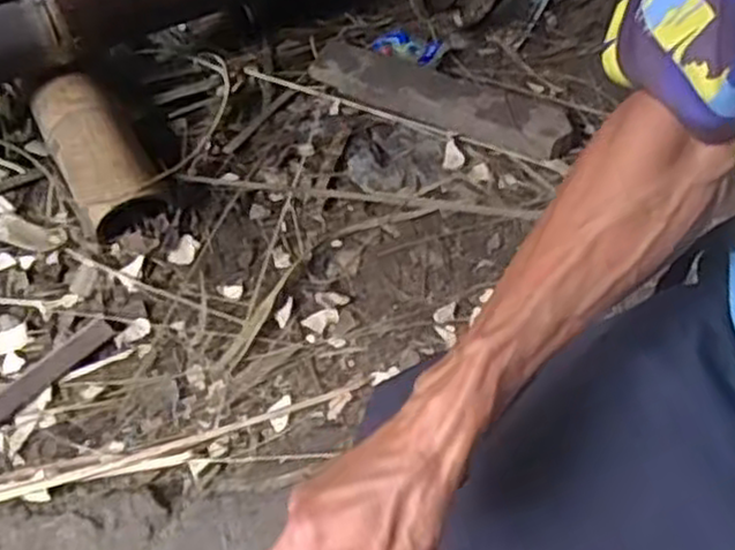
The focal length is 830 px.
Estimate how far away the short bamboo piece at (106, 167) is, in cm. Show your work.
Opposite edges: (55, 75), (134, 224)
Actual size ≈ 16.2 cm
Apparent size = √((134 - 55)² + (224 - 75)²) = 169 px
Depth = focal length × actual size / apparent size = 830 × 16.2 / 169 = 79.6 cm
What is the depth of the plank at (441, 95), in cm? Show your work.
Opposite edges: (315, 60), (572, 141)
Actual size ≈ 30.0 cm
Apparent size = √((572 - 315)² + (141 - 60)²) = 269 px
Depth = focal length × actual size / apparent size = 830 × 30.0 / 269 = 92.6 cm
